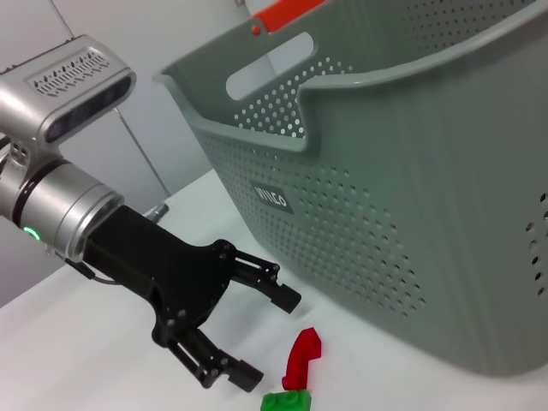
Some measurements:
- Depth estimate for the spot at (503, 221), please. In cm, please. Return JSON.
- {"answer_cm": 23.5}
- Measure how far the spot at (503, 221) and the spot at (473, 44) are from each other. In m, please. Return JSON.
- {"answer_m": 0.087}
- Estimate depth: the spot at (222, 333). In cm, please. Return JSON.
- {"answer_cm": 44.5}
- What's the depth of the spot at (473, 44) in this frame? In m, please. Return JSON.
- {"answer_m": 0.187}
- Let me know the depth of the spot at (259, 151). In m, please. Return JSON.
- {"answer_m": 0.340}
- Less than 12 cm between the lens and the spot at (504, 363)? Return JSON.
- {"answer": false}
